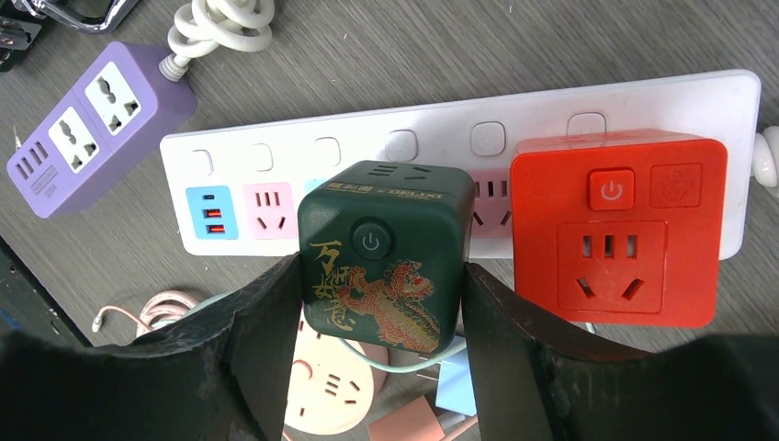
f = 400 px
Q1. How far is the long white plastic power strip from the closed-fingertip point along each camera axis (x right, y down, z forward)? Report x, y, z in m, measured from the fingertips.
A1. (-0.069, -0.050, 0.075)

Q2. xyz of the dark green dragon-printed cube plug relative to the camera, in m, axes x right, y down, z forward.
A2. (-0.002, -0.002, 0.126)

